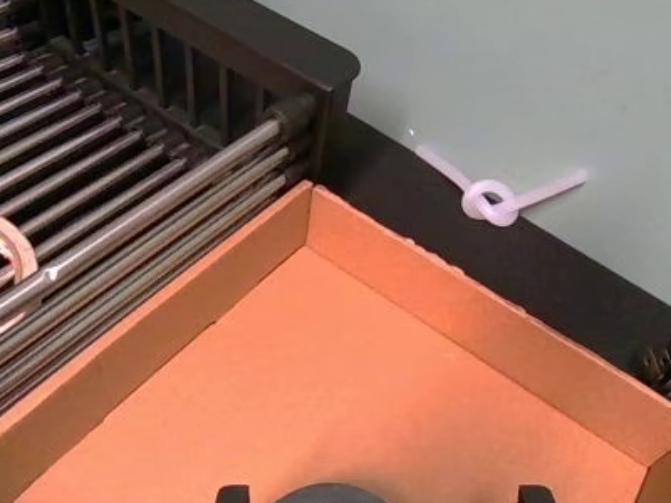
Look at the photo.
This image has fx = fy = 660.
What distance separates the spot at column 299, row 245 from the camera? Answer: Looks like 32.9 centimetres.
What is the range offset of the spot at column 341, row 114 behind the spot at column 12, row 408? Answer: My estimate is 7.9 centimetres.
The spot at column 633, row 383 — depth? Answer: Roughly 25.1 centimetres.
